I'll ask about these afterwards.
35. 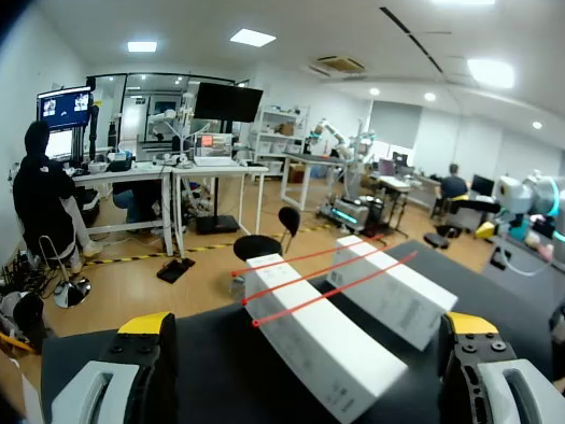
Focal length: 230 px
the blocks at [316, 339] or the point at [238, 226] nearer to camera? The blocks at [316, 339] are in front.
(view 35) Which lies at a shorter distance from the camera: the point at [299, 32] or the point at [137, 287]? The point at [137, 287] is nearer the lens.
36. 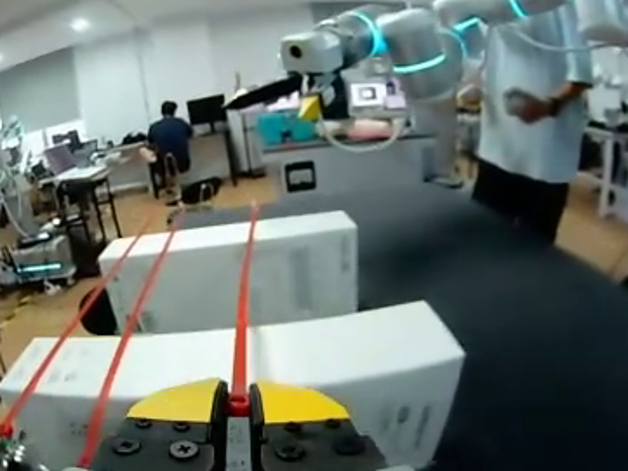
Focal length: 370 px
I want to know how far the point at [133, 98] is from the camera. 4.22 m.
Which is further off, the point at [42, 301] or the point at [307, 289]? The point at [42, 301], by depth.
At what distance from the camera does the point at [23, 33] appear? Roughly 2.75 m.
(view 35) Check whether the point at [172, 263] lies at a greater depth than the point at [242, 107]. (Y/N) N
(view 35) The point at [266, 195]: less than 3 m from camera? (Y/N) N
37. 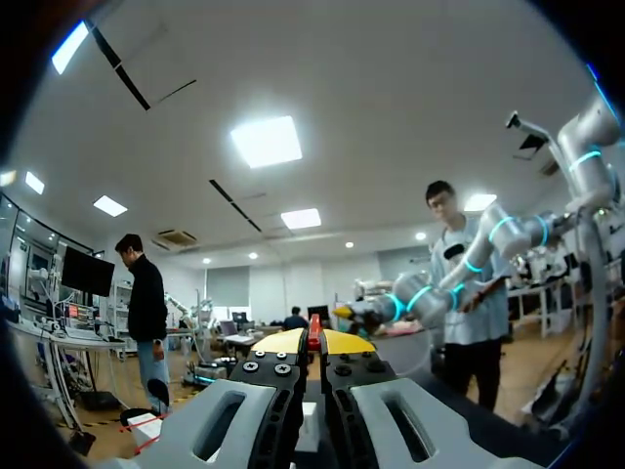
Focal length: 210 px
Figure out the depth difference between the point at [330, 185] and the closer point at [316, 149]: It's 0.64 m deeper.
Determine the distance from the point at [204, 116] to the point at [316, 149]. About 1.20 m, straight-line.
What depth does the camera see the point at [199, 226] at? Roughly 3.28 m.
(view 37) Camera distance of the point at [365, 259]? 5.04 m.
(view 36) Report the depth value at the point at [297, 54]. It's roughly 0.54 m from the lens.
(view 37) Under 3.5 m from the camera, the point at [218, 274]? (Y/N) N
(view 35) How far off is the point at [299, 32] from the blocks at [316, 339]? It comes to 3.49 m.
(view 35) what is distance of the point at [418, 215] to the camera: It's roughly 3.89 m from the lens.
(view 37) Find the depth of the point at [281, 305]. Roughly 4.85 m from the viewpoint.
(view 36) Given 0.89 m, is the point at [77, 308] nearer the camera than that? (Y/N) N
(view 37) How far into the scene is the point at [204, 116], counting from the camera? About 1.37 m from the camera.
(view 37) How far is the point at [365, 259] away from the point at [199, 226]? Around 3.82 m.
